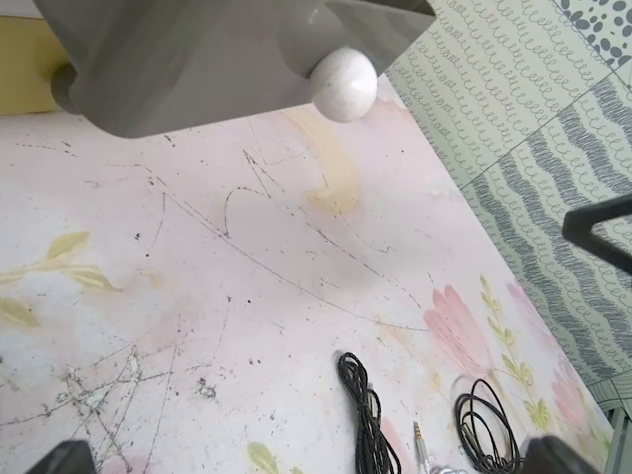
Q: Depth to the white knob at (341, 78), please. (in m) Format: JSON
A: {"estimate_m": 0.181}
Q: Does the white knob at (341, 78) stretch wider than 0.01 m? Format: JSON
A: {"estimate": true}
